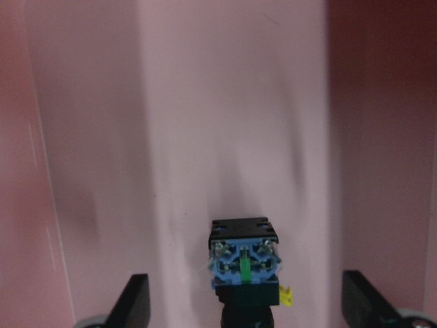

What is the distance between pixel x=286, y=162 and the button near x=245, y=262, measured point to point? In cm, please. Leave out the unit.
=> 5.9
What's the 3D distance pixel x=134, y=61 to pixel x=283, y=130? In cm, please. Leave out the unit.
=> 8.7
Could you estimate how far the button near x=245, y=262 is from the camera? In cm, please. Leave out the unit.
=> 15.5
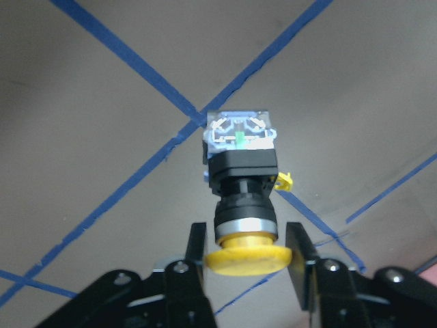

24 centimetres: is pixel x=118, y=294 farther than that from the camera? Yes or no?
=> No
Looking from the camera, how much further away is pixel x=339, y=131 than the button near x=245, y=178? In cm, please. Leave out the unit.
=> 13.4
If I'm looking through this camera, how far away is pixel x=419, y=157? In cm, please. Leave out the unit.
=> 31.8
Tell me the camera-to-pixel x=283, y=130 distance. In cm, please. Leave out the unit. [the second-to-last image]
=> 17.3
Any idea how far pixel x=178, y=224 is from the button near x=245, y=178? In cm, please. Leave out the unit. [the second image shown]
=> 17.3
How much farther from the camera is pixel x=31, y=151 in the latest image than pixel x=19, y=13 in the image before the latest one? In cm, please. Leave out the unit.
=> 6.0
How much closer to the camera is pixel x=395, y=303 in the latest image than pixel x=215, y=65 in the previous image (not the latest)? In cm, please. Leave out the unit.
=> 7.1
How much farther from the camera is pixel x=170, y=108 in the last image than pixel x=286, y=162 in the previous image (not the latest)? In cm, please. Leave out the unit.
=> 5.2
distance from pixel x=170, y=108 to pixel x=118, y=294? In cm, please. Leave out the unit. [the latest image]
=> 15.3
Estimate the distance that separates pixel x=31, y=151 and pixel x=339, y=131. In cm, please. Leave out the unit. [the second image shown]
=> 23.9
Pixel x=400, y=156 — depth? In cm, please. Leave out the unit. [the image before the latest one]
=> 17.6
